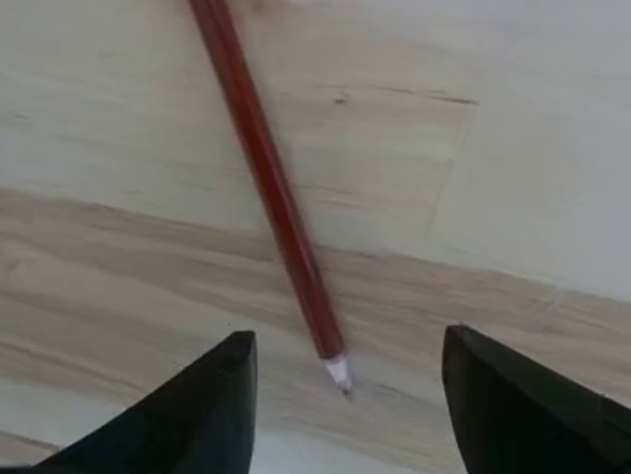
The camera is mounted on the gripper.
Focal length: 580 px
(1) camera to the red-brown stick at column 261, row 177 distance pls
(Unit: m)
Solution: It's about 0.136 m away.
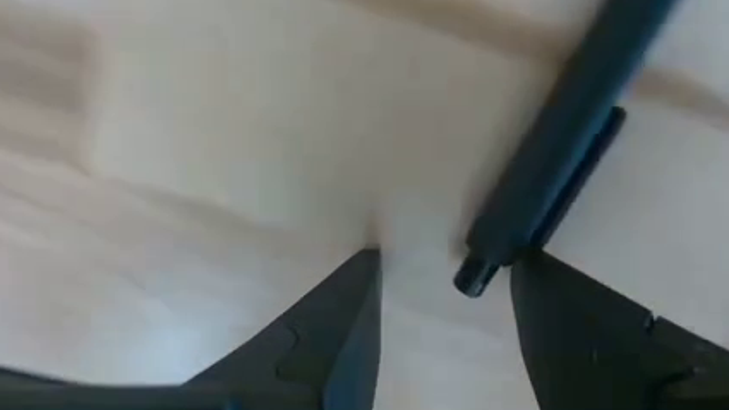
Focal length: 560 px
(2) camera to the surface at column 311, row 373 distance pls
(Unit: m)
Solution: It's about 0.062 m away.
